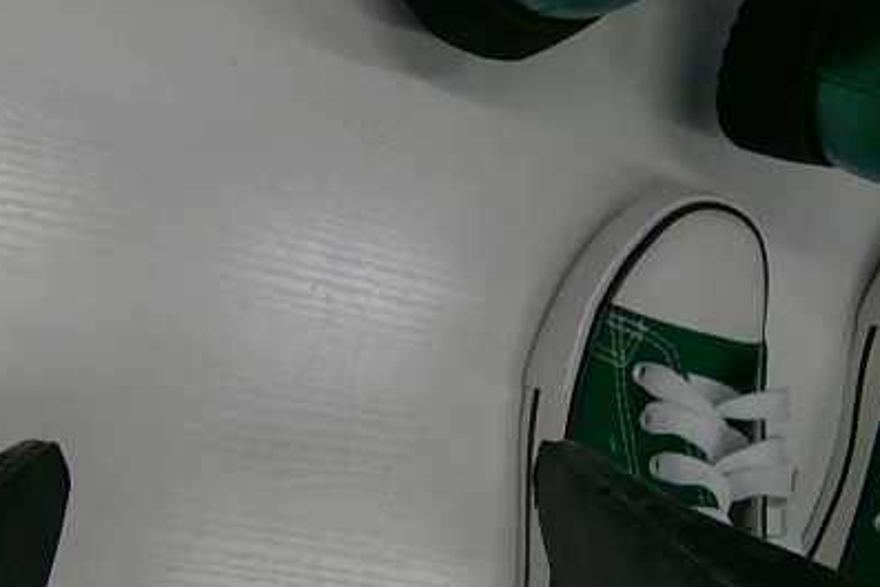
From this vantage point, how far off is the green sneaker at (648,355)?
=> 12.6 inches
Which direction, left or right, aligns the end effector with the green sneaker at (648,355)?
=> Right
